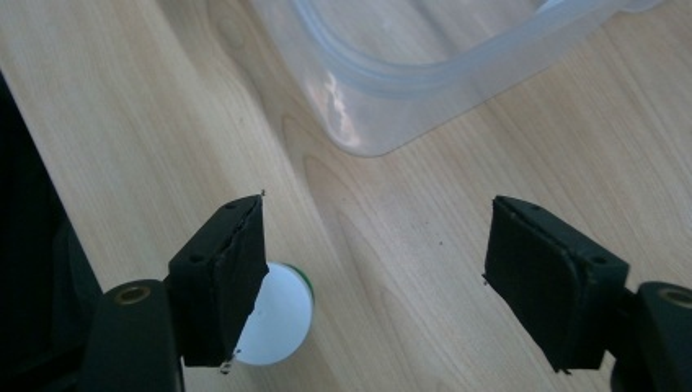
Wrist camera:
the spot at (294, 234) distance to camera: 20.2 cm
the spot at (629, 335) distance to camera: 6.4 cm
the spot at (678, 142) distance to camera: 22.7 cm
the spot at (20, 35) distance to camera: 21.6 cm
